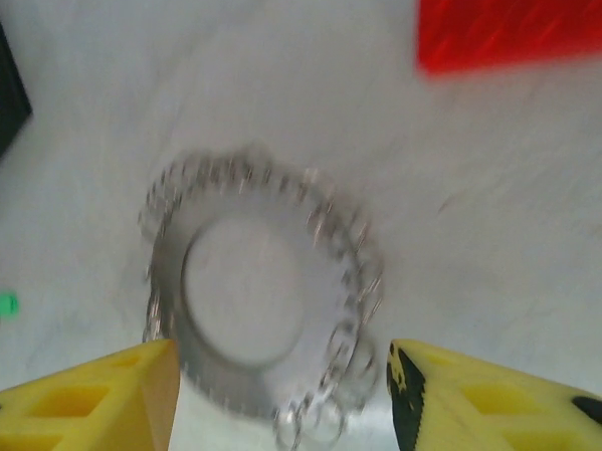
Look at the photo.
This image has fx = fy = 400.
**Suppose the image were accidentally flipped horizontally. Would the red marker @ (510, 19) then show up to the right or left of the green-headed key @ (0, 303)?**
left

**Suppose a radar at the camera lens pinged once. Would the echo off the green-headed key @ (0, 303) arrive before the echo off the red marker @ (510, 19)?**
no

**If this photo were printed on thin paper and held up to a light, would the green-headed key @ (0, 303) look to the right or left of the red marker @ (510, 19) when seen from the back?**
right

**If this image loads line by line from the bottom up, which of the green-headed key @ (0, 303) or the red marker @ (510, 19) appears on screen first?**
the green-headed key

